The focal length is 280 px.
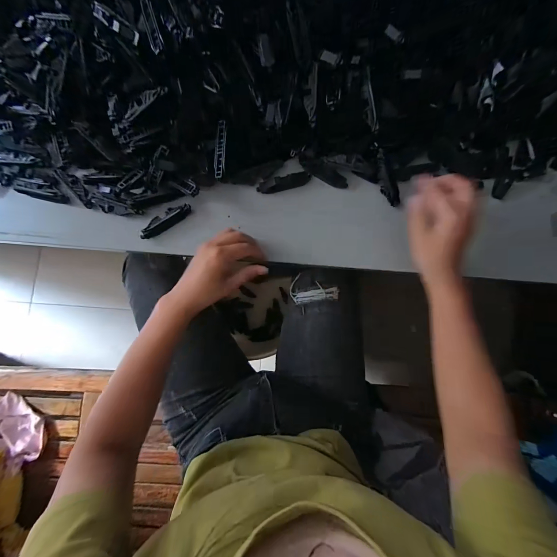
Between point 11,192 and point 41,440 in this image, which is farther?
point 41,440

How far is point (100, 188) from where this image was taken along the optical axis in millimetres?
412

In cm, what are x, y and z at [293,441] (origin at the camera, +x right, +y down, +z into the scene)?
(2.0, 21.5, 36.5)

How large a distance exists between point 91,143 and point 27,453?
2.258 feet

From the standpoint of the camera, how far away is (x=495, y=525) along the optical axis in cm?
22.2

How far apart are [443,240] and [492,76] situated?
10.11 inches

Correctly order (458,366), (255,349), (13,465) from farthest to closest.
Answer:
(255,349)
(13,465)
(458,366)

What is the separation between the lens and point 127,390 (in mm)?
312

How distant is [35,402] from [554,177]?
1.088 meters

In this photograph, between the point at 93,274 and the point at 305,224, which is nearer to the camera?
the point at 305,224

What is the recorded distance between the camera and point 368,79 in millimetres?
370

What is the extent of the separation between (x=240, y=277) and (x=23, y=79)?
16.43 inches

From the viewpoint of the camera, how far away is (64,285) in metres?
1.109

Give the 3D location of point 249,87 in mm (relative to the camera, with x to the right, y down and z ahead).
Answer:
(-38, -250, 363)

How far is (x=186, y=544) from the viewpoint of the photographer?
213mm

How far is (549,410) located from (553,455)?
0.278 feet

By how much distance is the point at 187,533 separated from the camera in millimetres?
222

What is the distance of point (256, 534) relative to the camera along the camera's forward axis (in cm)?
20.5

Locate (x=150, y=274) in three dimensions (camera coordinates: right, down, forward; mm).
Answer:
(-230, -8, 498)

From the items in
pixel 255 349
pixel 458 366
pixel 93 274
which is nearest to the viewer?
pixel 458 366

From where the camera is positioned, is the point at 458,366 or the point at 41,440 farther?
the point at 41,440

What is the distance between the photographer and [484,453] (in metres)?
0.274

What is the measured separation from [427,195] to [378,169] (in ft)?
0.297
